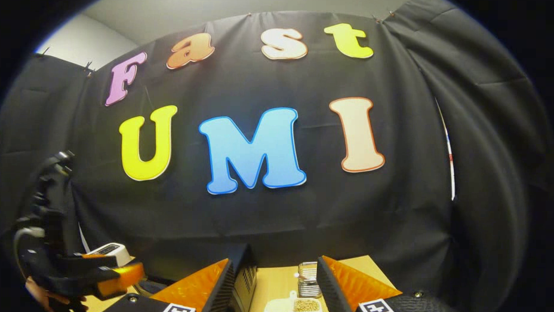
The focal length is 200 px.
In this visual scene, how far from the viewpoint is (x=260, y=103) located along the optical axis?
654 millimetres

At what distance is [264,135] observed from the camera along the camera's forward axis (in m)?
0.643

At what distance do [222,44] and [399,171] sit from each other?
93.0 centimetres

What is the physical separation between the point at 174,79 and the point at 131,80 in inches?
11.11

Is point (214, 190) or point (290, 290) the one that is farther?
point (214, 190)

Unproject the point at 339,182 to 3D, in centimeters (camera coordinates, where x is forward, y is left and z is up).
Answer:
(63.2, -21.6, -9.7)

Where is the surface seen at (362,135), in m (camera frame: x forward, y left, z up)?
(0.643, -0.308, 0.092)

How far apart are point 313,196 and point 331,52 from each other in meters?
0.670

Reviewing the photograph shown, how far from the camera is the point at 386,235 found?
2.016ft

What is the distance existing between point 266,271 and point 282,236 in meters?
0.169

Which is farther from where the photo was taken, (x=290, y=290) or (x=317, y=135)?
(x=317, y=135)

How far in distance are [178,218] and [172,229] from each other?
6.5 cm

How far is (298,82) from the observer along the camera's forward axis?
662 millimetres

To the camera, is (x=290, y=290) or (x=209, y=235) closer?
(x=290, y=290)

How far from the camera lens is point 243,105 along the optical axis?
65.4 centimetres

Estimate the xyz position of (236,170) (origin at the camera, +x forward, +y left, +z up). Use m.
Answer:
(0.635, 0.136, -0.052)

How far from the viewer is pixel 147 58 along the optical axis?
2.246 ft

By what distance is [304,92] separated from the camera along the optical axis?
65.8 cm

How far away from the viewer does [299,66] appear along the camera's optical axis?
669 mm

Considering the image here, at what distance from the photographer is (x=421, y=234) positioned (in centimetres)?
59.2

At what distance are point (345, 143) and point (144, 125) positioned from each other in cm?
79.2
